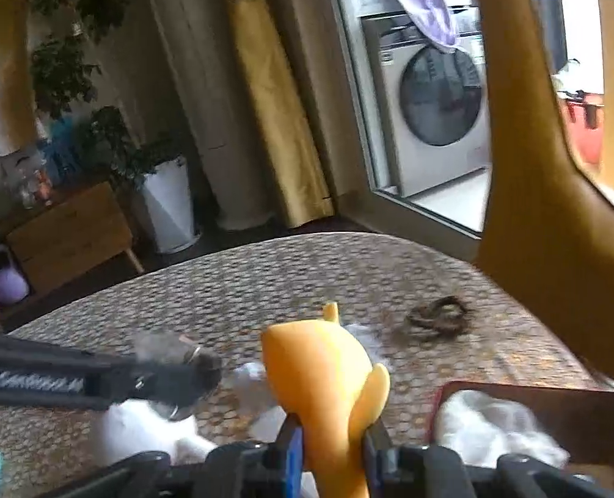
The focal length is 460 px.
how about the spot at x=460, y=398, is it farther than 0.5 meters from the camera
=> no
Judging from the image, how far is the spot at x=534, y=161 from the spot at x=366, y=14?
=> 1.18 meters
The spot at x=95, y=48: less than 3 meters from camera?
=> yes
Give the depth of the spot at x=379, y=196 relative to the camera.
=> 1.68 meters
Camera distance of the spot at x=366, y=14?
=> 1.58 meters
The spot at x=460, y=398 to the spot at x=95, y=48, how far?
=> 1.87 meters
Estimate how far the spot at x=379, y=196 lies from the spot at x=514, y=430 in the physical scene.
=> 1.44 meters
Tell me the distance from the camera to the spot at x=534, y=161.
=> 0.69 meters
